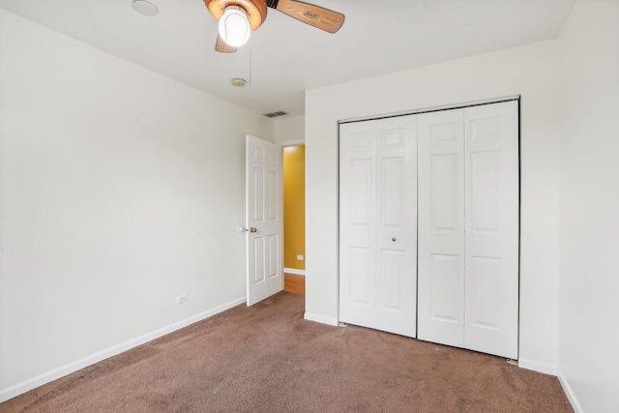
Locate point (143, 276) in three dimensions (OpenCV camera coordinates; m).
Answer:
(-1.49, 0.62, 2.56)

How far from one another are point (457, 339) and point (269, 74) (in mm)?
2888

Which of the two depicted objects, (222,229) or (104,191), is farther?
(222,229)

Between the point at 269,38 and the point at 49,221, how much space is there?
2.02 meters

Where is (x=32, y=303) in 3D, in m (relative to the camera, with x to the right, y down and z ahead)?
(-1.85, 0.65, 1.91)

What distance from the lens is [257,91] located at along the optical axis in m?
3.07

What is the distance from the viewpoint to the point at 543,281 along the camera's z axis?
2109 millimetres

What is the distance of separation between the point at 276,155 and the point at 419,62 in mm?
2058

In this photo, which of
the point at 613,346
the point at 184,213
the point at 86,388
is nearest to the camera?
the point at 613,346

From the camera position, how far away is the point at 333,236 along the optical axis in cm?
293

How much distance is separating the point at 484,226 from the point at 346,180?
49.8 inches

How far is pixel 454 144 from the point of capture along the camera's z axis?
243cm

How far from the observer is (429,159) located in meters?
2.52

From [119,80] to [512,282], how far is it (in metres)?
3.57

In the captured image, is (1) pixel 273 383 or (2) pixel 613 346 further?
(1) pixel 273 383

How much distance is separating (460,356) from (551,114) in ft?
6.50

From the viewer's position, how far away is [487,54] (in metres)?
2.28

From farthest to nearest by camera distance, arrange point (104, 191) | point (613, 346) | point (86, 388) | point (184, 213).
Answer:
point (184, 213)
point (104, 191)
point (86, 388)
point (613, 346)

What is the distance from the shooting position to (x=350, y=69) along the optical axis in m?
2.57

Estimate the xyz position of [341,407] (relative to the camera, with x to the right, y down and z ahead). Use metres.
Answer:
(0.20, 1.24, 1.76)

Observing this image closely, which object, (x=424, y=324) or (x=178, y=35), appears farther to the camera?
(x=424, y=324)

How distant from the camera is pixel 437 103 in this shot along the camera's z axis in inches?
96.9

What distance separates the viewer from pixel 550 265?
209 centimetres
